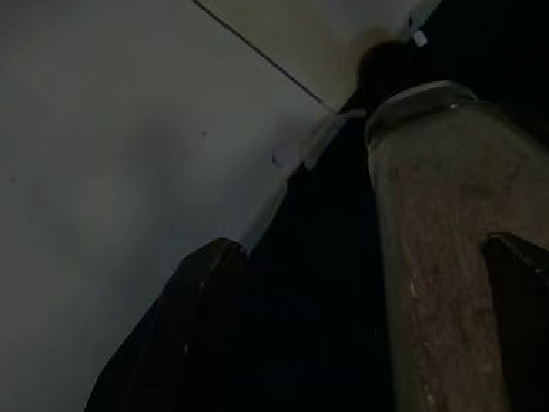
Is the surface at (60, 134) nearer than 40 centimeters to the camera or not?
No

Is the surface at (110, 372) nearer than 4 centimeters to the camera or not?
No

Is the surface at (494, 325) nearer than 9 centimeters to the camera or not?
No

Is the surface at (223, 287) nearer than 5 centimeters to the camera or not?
No

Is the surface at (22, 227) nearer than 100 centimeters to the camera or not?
Yes

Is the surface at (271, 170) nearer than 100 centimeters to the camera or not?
Yes

